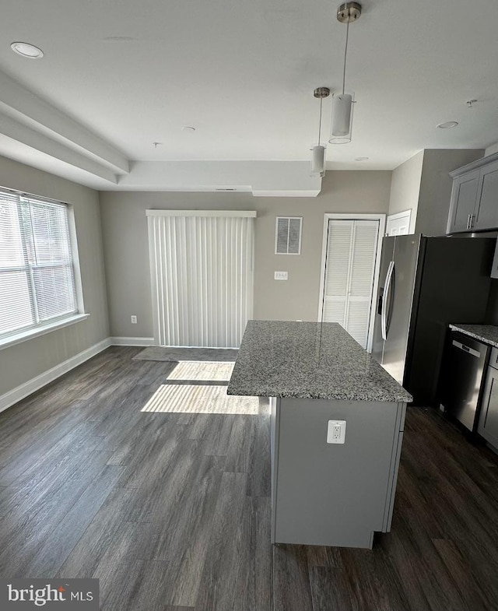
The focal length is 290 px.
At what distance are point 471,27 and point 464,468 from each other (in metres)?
2.81

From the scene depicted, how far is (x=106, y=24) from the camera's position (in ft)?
5.07

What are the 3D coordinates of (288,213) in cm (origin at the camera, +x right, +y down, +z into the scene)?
(60, -140, 442)

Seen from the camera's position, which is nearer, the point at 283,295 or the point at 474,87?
the point at 474,87

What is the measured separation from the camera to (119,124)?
283cm

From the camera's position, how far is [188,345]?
4.91 metres

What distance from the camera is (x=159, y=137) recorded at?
311cm

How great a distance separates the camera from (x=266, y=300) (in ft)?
15.4

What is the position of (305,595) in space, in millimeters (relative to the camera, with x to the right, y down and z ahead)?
(266, 1366, 1364)

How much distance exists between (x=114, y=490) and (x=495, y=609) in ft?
6.97

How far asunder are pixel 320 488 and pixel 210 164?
386 centimetres

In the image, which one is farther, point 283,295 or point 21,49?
point 283,295

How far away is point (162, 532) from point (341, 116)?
2.50 m

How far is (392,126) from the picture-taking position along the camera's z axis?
2.74 metres

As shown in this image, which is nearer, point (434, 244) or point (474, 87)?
point (474, 87)

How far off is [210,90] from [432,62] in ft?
4.86

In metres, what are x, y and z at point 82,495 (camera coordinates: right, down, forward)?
(-1.11, 1.26, 1.92)

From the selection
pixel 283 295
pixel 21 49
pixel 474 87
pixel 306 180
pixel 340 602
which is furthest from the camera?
pixel 283 295

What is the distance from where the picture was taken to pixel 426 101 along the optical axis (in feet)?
7.47

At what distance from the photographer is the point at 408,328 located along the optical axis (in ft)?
9.68

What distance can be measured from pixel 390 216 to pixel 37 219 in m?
4.59

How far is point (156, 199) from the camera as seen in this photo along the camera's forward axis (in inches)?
179

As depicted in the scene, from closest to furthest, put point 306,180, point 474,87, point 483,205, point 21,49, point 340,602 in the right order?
point 340,602, point 21,49, point 474,87, point 483,205, point 306,180
